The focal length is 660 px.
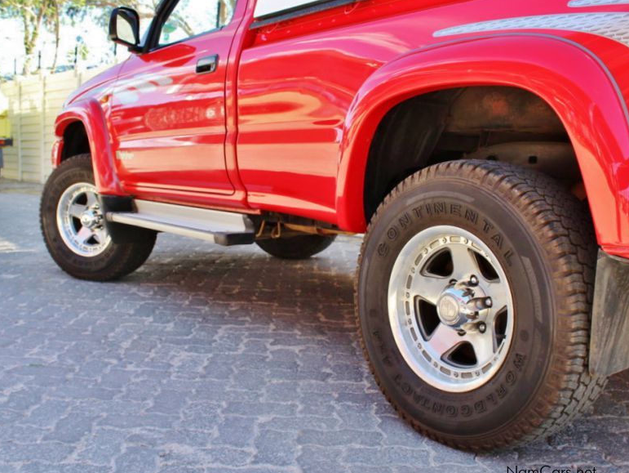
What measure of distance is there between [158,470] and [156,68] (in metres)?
2.68

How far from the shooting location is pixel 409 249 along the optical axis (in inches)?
95.2

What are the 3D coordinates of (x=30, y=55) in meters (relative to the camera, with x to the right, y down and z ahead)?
(-9.12, -5.82, 21.21)

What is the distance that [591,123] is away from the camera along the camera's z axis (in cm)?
184

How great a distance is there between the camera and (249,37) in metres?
3.40

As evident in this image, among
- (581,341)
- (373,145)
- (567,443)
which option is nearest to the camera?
(581,341)

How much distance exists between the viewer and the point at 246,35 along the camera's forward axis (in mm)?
3406

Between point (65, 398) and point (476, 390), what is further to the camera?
point (65, 398)

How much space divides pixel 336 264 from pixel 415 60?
3679 millimetres

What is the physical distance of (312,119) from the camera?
9.65 ft

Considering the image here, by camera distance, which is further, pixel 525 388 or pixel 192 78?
pixel 192 78

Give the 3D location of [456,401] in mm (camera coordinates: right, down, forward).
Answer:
(481, 559, 2242)

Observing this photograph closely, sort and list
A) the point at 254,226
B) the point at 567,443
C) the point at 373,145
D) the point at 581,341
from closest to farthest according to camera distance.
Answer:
the point at 581,341, the point at 567,443, the point at 373,145, the point at 254,226

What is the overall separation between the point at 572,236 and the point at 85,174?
12.7 feet

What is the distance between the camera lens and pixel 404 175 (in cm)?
303

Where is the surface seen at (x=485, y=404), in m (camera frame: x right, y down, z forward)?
(0.56, 0.55, 2.15)

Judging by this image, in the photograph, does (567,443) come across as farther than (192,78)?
No

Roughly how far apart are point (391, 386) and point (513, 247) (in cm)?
73

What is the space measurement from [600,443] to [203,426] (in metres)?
1.43

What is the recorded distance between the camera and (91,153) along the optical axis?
468 cm

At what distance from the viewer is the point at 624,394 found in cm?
283

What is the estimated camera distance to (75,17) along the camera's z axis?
22.8 meters

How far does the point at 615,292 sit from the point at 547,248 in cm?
23
